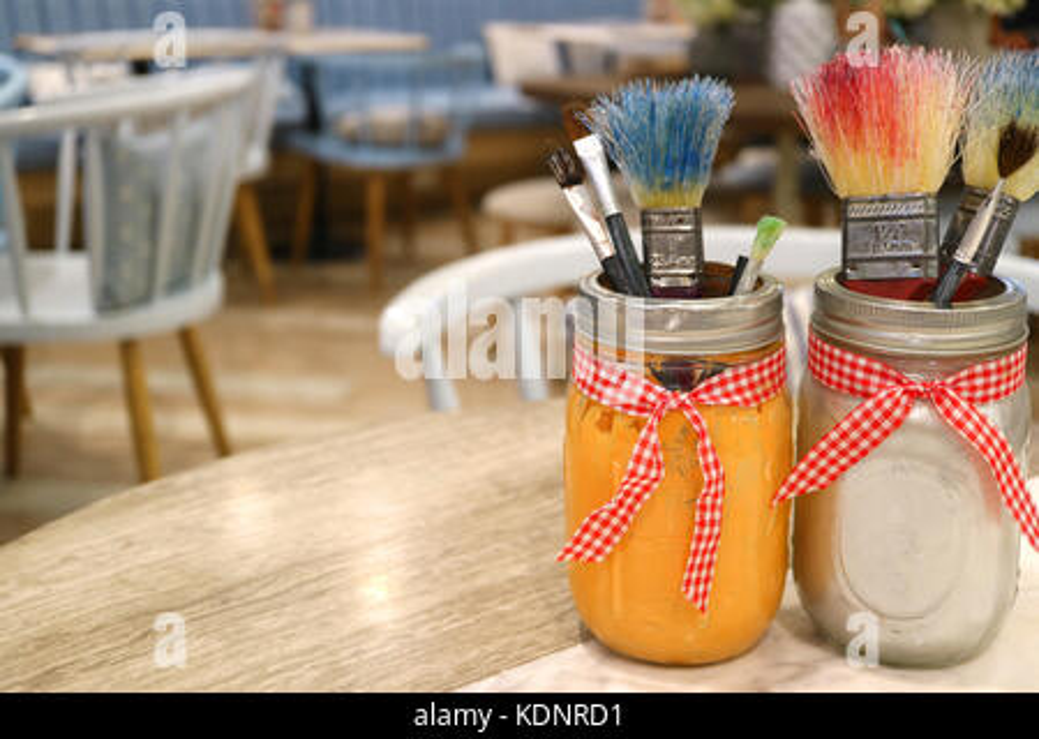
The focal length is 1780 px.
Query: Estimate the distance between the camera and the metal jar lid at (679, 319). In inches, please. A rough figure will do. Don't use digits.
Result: Twenty-four inches
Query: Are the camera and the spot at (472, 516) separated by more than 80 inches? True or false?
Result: False
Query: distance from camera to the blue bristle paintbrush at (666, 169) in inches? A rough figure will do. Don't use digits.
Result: Twenty-four inches
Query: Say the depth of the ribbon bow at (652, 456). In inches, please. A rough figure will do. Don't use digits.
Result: Twenty-four inches
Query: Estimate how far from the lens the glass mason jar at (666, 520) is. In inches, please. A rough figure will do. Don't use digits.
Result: Twenty-five inches
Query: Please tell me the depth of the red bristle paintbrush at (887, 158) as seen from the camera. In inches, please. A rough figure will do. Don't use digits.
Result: Twenty-four inches
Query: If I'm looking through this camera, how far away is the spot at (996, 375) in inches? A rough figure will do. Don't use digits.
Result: Twenty-four inches
